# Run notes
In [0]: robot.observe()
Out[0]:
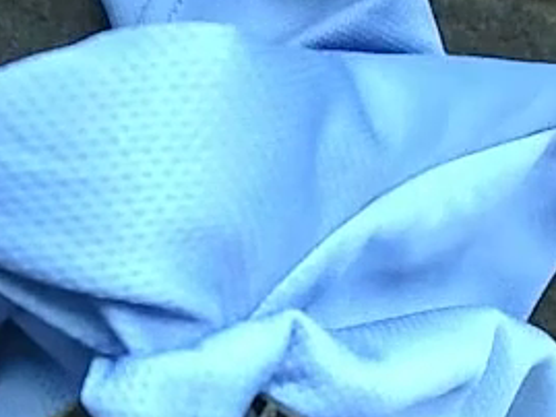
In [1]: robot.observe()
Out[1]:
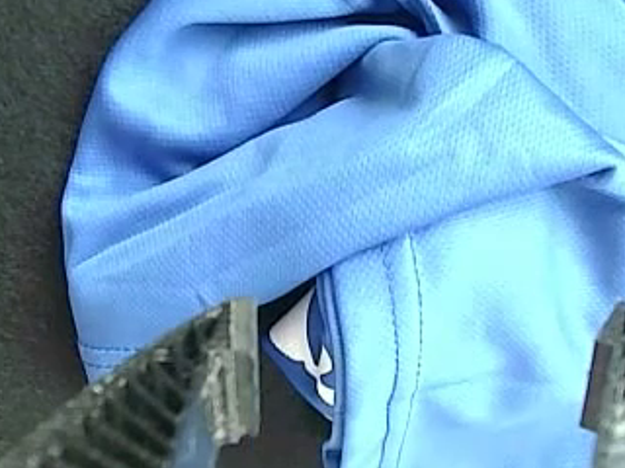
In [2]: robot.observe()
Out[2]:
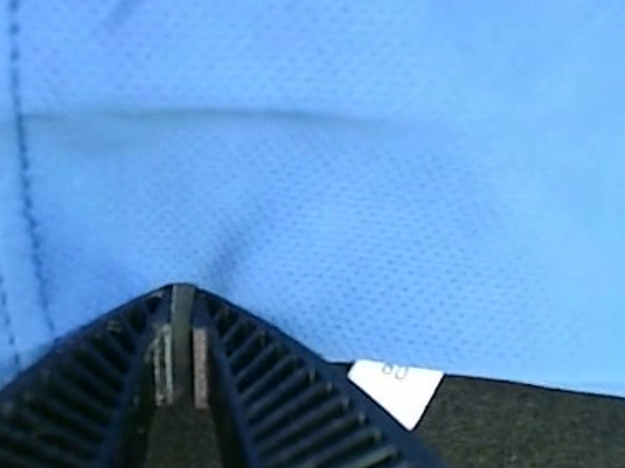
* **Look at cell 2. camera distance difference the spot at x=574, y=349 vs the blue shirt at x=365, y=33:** 35 millimetres
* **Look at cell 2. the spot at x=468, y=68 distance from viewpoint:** 118 millimetres
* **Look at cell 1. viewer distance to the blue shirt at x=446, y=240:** 245 millimetres
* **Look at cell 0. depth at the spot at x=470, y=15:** 278 millimetres
